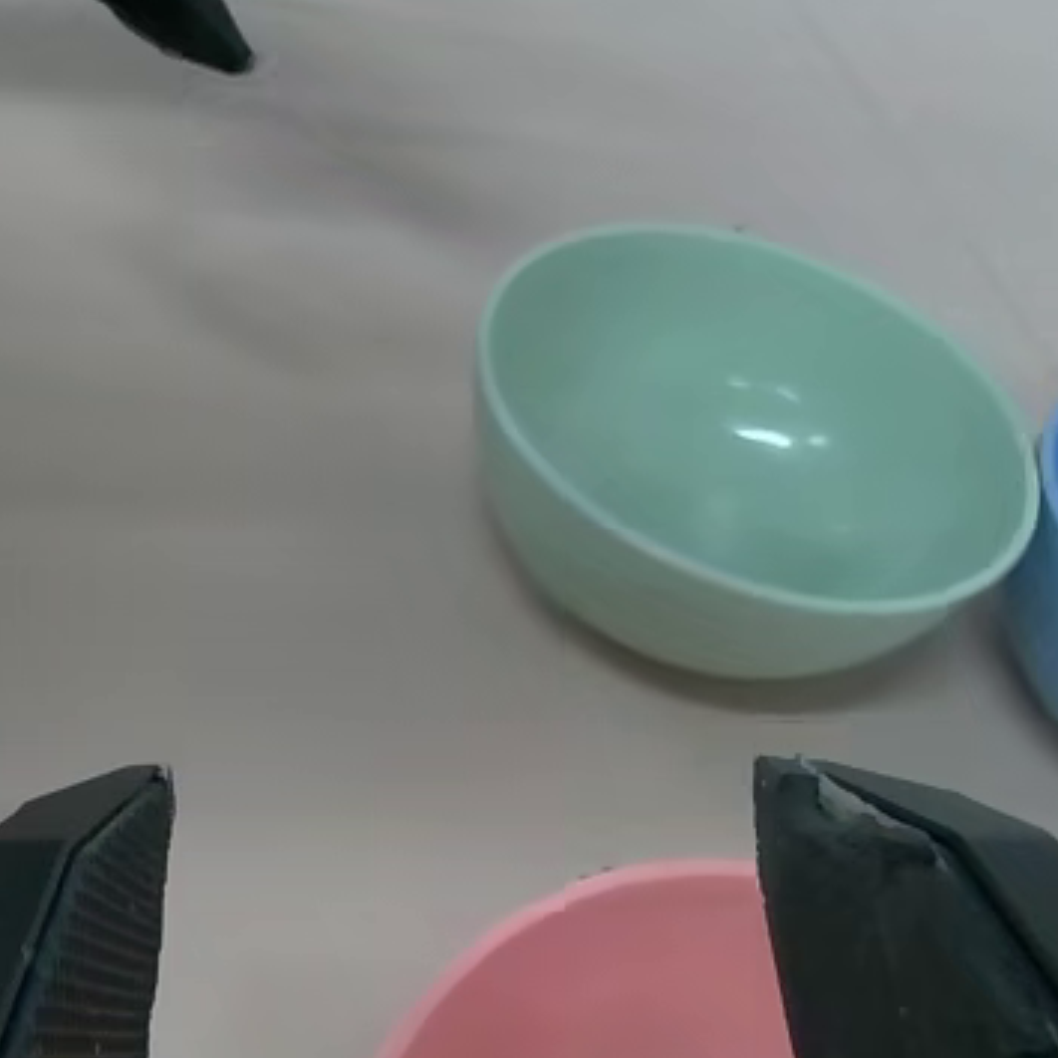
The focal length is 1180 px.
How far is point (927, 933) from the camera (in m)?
0.07
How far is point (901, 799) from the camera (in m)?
0.08
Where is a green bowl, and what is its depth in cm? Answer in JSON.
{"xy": [754, 449], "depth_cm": 32.6}
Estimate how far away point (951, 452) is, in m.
0.29
